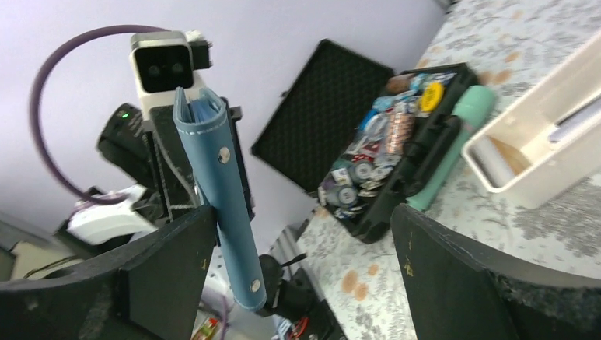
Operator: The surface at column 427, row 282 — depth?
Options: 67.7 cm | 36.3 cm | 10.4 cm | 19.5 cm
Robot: 10.4 cm
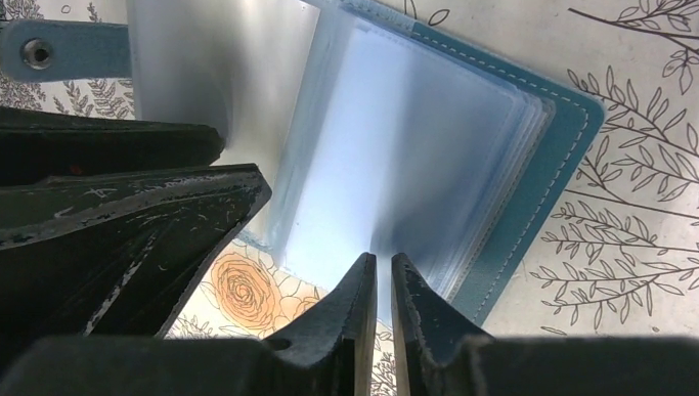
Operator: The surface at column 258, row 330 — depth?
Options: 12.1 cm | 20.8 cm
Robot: 20.8 cm
